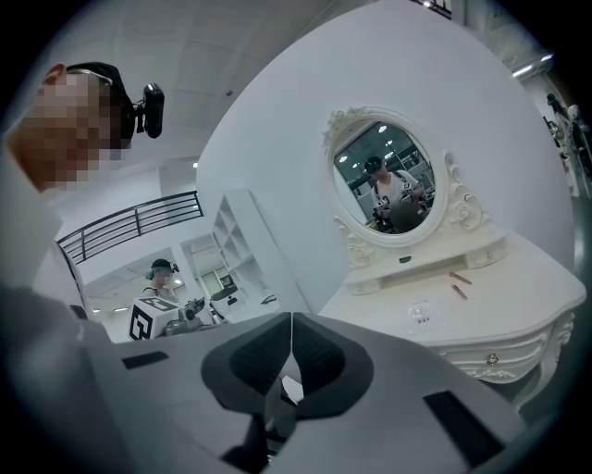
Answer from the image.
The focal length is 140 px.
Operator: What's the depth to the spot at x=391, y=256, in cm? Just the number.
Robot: 59.5
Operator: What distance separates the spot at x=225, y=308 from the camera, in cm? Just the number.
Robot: 201.0
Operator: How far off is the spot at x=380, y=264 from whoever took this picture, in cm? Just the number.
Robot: 63.7
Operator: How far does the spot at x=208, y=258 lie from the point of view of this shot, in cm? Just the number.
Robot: 391.3
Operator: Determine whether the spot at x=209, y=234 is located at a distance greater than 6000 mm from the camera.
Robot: nope
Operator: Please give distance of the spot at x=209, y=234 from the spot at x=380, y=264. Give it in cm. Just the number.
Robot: 338.0
